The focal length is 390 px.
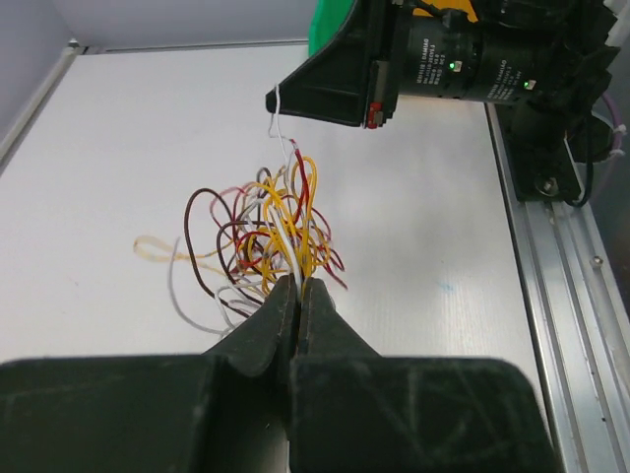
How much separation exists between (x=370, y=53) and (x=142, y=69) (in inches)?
21.61

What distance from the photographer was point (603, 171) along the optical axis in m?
0.47

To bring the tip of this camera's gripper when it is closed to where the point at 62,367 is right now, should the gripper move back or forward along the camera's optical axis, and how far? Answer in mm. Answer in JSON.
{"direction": "back", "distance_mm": 116}

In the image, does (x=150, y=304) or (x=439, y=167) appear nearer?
(x=150, y=304)

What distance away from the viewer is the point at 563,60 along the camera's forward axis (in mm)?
292

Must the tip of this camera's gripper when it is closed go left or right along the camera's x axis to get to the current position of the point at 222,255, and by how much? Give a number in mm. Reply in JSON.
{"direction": "left", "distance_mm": 107}

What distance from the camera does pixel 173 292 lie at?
0.44 m

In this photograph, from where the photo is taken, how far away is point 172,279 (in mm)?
448

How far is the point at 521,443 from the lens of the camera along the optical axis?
0.097ft

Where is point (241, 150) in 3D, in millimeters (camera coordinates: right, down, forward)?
(-108, -129, 544)

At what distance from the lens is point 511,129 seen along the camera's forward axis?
483 millimetres

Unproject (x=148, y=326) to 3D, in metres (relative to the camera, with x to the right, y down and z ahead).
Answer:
(-0.186, 0.093, 0.420)

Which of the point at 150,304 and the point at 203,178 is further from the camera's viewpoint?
the point at 203,178

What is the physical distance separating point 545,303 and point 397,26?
1.011 ft

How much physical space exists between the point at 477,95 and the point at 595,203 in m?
0.27

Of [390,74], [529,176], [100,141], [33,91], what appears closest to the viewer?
[390,74]

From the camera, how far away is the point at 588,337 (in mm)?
371

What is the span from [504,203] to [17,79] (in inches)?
30.74

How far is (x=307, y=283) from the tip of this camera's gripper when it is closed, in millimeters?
16

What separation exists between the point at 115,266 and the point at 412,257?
1.161ft

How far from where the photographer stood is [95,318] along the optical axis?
431 mm

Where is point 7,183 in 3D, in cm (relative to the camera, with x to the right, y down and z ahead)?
(-45.1, -8.4, 55.4)

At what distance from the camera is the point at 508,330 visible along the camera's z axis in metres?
0.38

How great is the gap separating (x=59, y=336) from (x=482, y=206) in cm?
50.8

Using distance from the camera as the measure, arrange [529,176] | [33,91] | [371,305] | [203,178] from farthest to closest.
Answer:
[33,91]
[203,178]
[529,176]
[371,305]

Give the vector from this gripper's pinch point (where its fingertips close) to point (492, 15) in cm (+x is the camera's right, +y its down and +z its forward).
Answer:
(12.6, -17.2, 11.3)

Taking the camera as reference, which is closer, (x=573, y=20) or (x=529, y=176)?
(x=573, y=20)
